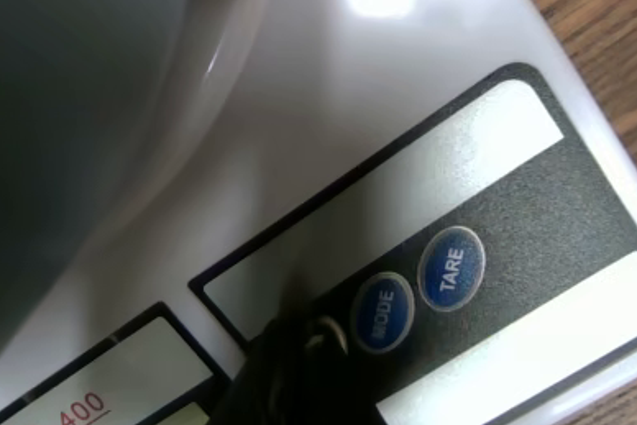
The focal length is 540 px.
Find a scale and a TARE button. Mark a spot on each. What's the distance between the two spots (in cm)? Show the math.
Scale: at (407, 191), depth ≈ 8.8 cm
TARE button: at (452, 266), depth ≈ 9.1 cm
Gap in the image plane ≈ 1.5 cm
Depth gap = 9.1 - 8.8 = 0.3 cm
Straight-line distance = sqrt(gap in the image plane^2 + depth gap^2) = sqrt(1.5^2 + 0.3^2) = 1.5 cm
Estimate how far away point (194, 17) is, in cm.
8.8
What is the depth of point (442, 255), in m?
0.09
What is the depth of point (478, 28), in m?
0.08
